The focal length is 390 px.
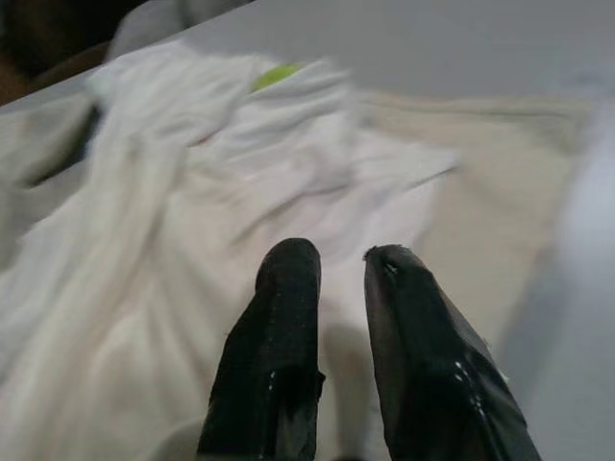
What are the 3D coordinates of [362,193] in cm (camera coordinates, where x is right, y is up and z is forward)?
(2.6, 2.0, 19.0)

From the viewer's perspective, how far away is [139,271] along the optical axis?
16.4 cm

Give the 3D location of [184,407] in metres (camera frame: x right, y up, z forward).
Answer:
(-0.039, -0.054, 0.123)

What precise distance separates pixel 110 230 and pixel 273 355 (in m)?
0.157

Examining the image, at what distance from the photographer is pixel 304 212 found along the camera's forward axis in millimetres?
177

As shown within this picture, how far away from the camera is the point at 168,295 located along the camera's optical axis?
150mm

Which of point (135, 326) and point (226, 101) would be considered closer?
point (135, 326)

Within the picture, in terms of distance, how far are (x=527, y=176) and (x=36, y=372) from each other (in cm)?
24.4

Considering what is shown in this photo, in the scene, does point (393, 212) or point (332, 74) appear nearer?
point (393, 212)

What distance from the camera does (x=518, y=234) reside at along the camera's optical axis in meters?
0.172

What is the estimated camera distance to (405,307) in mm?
69

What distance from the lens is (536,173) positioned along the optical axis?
8.29 inches

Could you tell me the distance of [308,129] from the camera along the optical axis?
0.215 metres

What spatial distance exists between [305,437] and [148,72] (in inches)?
10.63

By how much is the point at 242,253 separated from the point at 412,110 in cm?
17.7

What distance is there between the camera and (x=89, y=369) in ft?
0.472

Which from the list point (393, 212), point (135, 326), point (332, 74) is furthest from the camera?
point (332, 74)

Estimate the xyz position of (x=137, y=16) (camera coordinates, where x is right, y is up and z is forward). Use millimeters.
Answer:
(-463, 593, 1049)

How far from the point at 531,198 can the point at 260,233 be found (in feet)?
0.455

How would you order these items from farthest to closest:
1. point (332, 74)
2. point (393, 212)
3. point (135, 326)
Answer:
point (332, 74), point (393, 212), point (135, 326)

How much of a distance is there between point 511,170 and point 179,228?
17.7cm

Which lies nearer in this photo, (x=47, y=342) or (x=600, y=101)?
(x=47, y=342)

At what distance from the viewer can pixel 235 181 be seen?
7.37 inches
